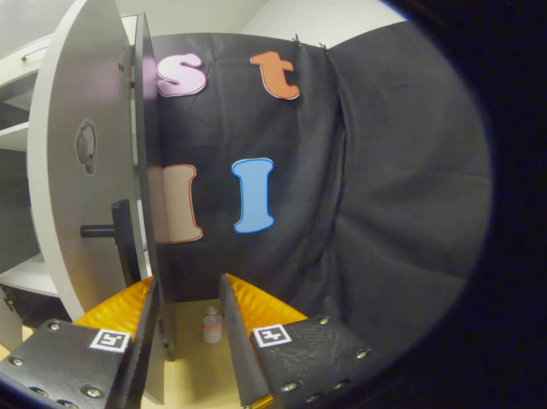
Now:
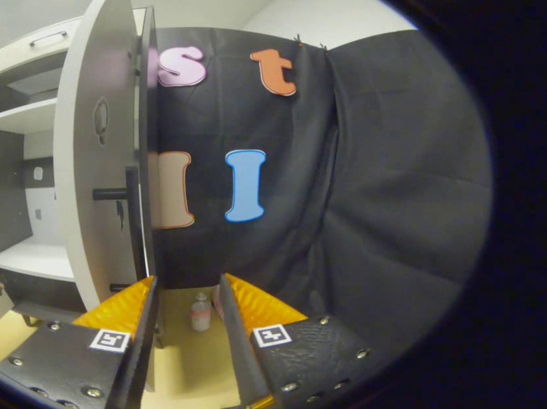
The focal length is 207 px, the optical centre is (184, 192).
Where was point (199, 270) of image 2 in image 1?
[209, 282]
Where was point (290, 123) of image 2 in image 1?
[296, 128]
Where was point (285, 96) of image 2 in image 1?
[289, 100]
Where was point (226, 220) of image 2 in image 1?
[236, 232]
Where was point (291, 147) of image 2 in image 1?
[298, 153]
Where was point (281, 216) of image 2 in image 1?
[292, 224]
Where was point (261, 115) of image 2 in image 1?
[265, 121]
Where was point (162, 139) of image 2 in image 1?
[165, 152]
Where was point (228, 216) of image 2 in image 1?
[237, 227]
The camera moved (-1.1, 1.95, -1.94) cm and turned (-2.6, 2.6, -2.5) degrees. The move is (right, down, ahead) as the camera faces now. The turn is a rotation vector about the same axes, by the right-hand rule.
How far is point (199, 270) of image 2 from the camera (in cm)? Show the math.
Same point in image 1: (209, 282)
Lens distortion: too large to triangulate
Depth ≈ 85.3 cm
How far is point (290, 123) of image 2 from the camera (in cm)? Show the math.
Same point in image 1: (296, 128)
Lens distortion: too large to triangulate
Depth ≈ 71.6 cm
